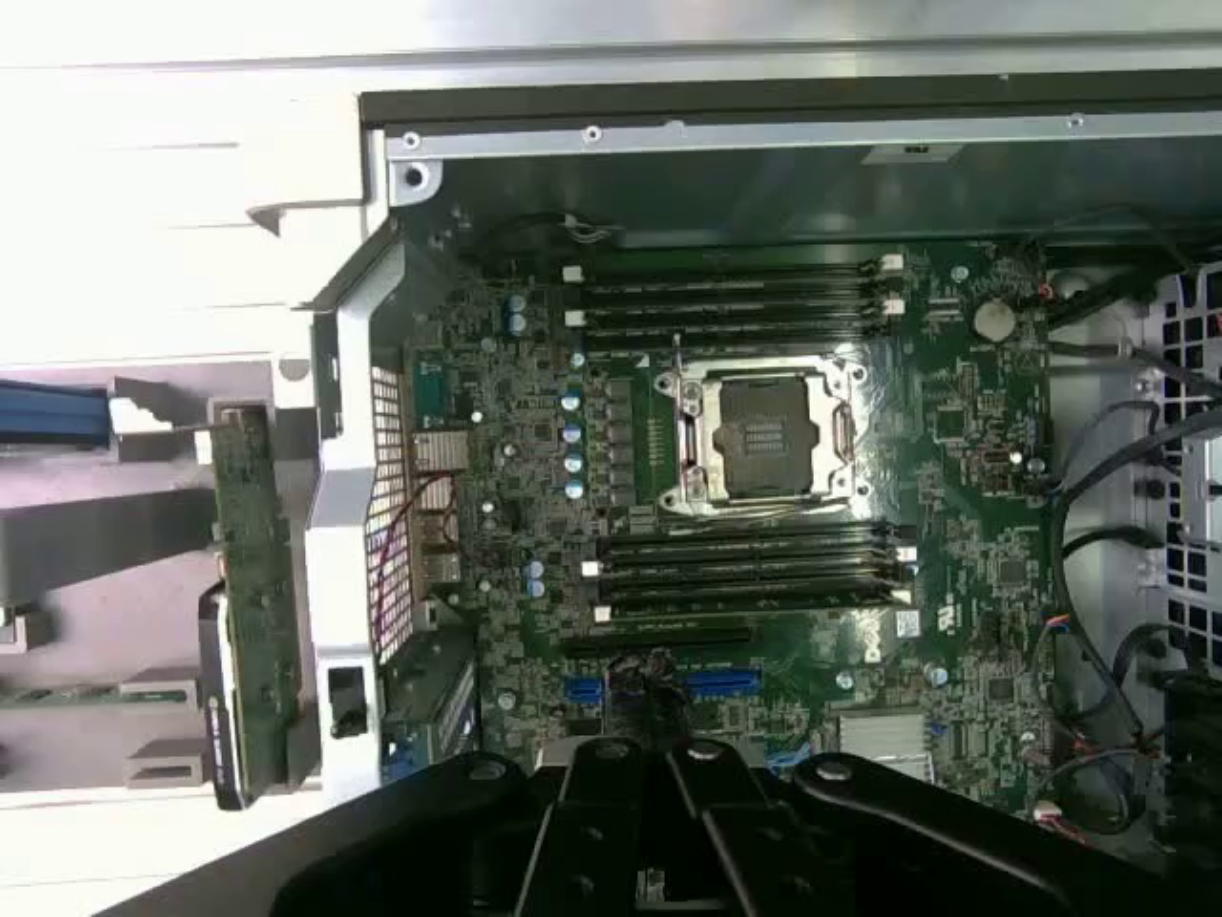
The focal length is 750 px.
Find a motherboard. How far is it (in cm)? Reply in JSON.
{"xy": [745, 476], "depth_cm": 35.9}
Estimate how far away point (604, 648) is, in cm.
36.1
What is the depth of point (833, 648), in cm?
36.7
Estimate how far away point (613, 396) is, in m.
0.355
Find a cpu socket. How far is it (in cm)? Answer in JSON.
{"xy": [766, 425], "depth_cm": 35.9}
